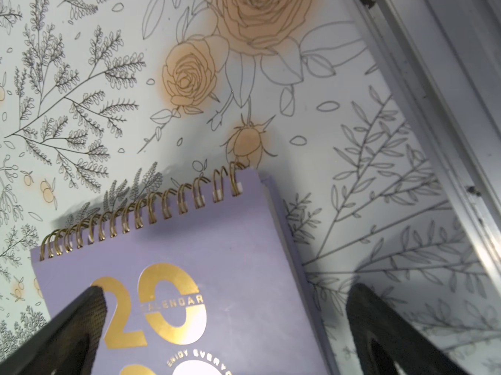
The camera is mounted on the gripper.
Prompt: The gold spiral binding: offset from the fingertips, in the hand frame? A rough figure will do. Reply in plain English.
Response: Approximately 48 millimetres left, 12 millimetres up and 33 millimetres forward.

